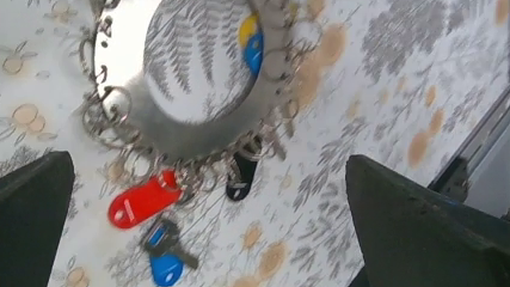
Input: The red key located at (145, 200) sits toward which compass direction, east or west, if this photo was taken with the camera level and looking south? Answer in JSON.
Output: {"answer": "east"}
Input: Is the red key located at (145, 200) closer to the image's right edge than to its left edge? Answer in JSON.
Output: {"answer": "no"}
